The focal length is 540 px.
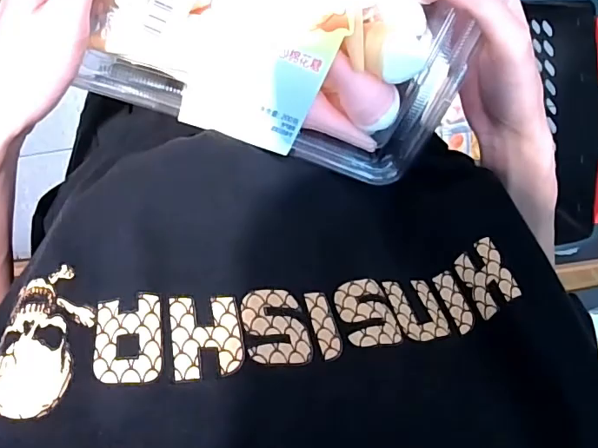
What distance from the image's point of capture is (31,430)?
16.6 centimetres

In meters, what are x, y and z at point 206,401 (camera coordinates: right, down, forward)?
(-0.032, 0.066, 0.191)

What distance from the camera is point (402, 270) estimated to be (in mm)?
267

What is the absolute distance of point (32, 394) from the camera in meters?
0.172

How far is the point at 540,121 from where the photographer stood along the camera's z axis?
0.267 m

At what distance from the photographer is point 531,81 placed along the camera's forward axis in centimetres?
24.2

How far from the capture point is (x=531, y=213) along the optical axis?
0.987 feet

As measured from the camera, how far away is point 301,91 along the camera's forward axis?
0.263 metres

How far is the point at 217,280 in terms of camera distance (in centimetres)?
22.8

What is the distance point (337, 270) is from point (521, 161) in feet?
0.426

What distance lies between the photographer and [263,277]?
0.778 feet

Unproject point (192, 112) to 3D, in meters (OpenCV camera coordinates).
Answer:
(-0.054, -0.058, 0.269)

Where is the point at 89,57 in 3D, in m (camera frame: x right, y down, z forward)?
(-0.108, -0.092, 0.262)
